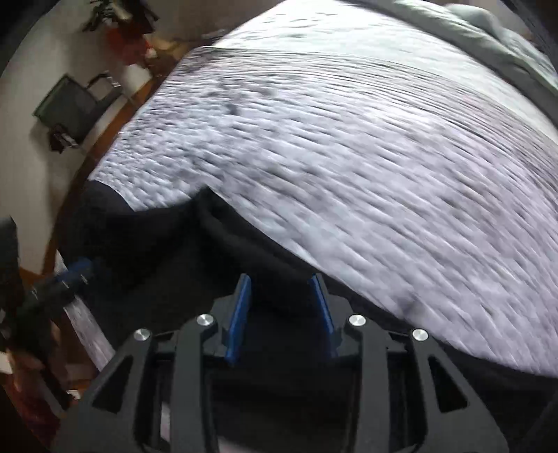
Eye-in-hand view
1. the depth at the point at (219, 168) in millimetres? Leave out the unit.
264
2. Which object, the point at (241, 307) or the point at (244, 268), has more distance to the camera?
point at (244, 268)
3. Estimate the distance between the camera and the point at (300, 75). I need it in millimetres. Leave out the unit.
330
4. Please tell me the depth of the point at (426, 267) as seen from the camera. I need it in millimetres. Leave out the unit.
168
5. What is the true 3D distance from the point at (219, 168) to the point at (300, 75) in millimetres? Leave out the unit.
254
6. In this picture, how far from the camera is the point at (167, 282) in millimetres? Leave out the unit.
213
7. Quick one: depth of the point at (256, 368) in millimetres? Leave out the unit.
164
